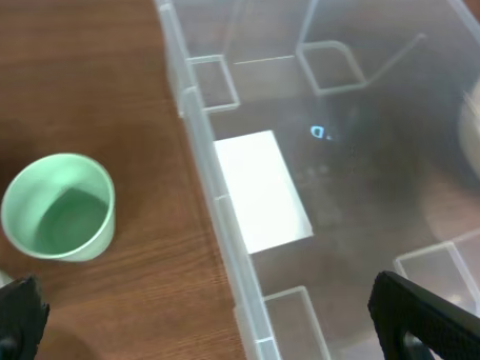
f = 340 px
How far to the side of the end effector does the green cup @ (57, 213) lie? Something like 142 mm left.
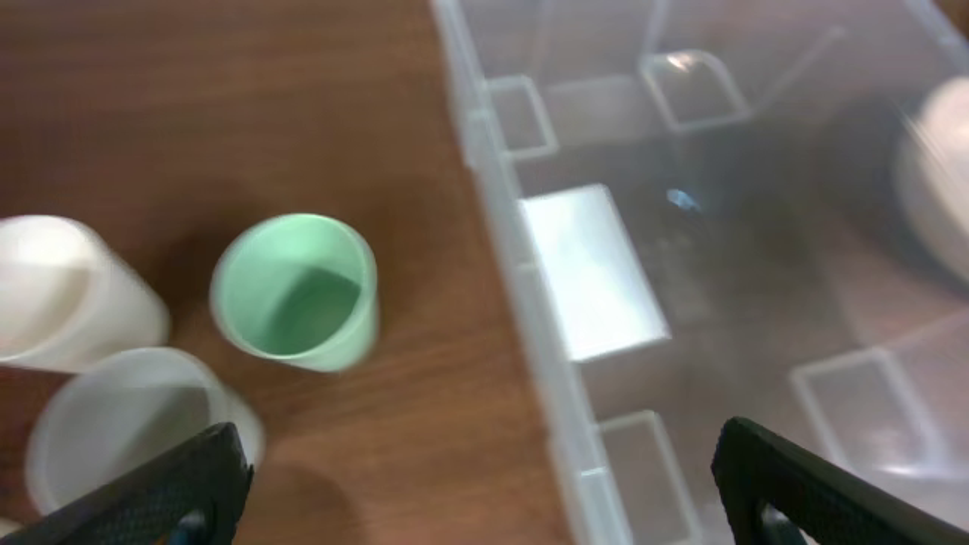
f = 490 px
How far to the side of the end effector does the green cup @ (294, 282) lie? Something like 119 mm left.
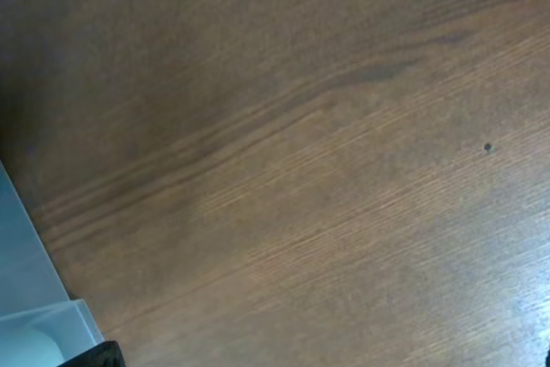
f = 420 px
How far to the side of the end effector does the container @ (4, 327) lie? Something like 201 mm left.
